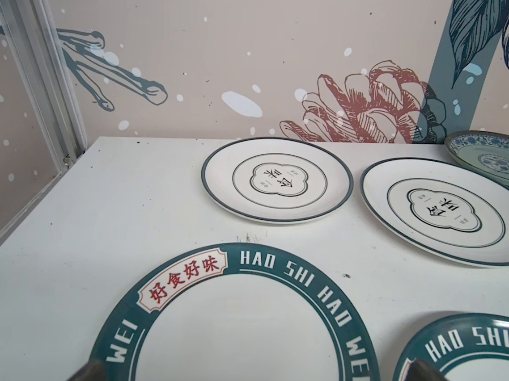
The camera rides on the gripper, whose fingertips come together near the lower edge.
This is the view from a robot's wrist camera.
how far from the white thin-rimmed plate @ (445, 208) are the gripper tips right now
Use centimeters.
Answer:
about 32.7 cm
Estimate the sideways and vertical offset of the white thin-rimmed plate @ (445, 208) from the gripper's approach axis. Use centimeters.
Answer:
right: 21.7 cm and down: 7.0 cm
